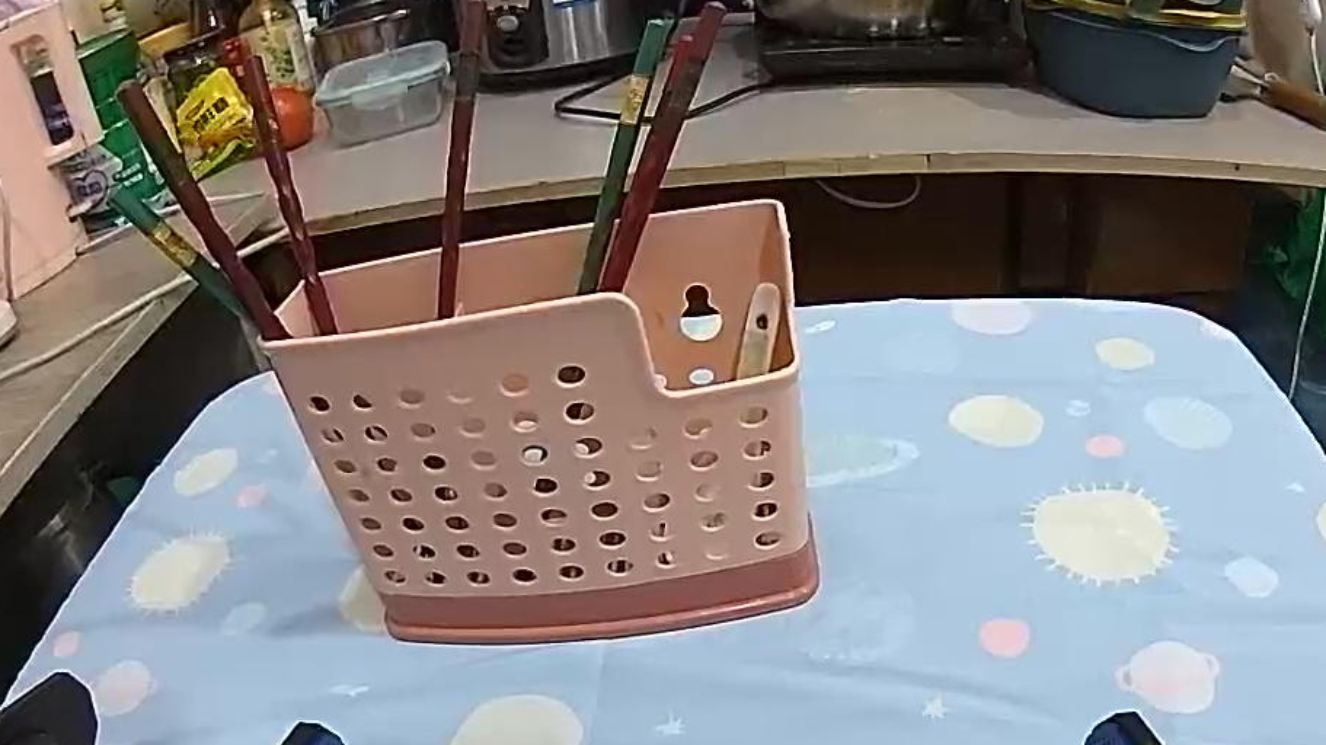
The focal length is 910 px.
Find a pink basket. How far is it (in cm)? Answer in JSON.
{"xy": [539, 466], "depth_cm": 30.6}
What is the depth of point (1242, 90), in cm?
81.9
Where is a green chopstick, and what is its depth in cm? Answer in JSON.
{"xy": [660, 32], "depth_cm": 28.5}
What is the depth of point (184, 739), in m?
0.325
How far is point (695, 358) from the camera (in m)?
0.350
